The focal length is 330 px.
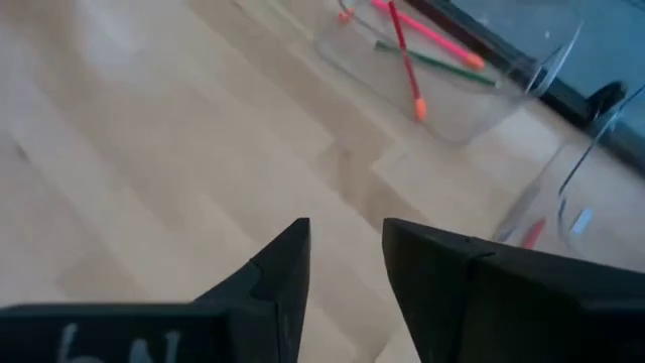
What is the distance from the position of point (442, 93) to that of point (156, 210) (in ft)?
1.150

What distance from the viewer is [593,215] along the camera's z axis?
37.2 cm

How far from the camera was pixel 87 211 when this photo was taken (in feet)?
0.990

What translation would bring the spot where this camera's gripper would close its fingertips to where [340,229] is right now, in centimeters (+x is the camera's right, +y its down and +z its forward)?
(0.6, 3.1, 21.9)

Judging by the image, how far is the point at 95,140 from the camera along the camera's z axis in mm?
328

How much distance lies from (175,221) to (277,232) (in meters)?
0.096

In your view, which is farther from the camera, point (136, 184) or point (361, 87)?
point (361, 87)

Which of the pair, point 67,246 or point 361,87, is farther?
point 361,87

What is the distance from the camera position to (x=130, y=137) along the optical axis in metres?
0.334

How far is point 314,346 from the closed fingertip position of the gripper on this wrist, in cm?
21.7

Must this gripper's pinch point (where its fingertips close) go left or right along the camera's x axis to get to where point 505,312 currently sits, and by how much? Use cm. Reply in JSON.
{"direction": "right", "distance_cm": 1.9}

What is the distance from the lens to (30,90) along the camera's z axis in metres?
0.339

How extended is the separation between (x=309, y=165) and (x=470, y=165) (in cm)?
18.4

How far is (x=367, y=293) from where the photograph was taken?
30.8cm

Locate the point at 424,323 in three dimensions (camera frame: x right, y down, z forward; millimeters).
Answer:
(26, 36, 83)

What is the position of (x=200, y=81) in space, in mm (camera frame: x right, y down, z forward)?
(-140, -111, 371)

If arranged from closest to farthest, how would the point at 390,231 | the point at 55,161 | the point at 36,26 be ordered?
the point at 390,231 < the point at 55,161 < the point at 36,26

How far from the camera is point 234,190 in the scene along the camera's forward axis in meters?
0.329

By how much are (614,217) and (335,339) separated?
34.7 centimetres

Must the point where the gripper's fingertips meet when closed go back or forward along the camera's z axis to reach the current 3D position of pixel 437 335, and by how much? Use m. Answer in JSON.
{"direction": "back", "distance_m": 0.033}

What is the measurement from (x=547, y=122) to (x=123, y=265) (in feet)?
1.645

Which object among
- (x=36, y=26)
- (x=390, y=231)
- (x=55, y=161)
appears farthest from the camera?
(x=36, y=26)

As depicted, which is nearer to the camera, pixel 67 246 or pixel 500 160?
pixel 67 246

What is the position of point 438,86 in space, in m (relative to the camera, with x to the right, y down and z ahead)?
(0.145, -0.118, 0.415)

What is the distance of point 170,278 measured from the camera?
0.290 meters

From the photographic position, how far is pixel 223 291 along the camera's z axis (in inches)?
2.42

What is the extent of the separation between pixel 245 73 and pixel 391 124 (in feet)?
0.591
